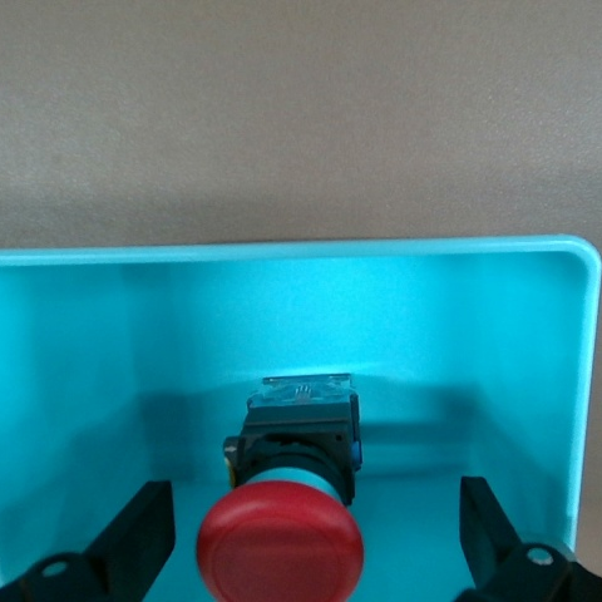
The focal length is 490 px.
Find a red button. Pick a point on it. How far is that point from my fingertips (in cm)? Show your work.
Where the fingertips would meet: at (319, 490), depth: about 16.4 cm
Red button: at (277, 539), depth: about 10.7 cm
Ahead = object depth - fingertip depth = 10.7 - 16.4 = -5.7 cm
Right of the fingertips: about -0.6 cm
Down from the fingertips: about -1.1 cm
Distance = sqrt(ahead^2 + right^2 + down^2) = sqrt((-5.7)^2 + (-0.6)^2 + (-1.1)^2) = 5.8 cm
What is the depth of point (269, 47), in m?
0.156
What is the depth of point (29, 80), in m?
0.159
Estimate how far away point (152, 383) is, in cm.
18.1
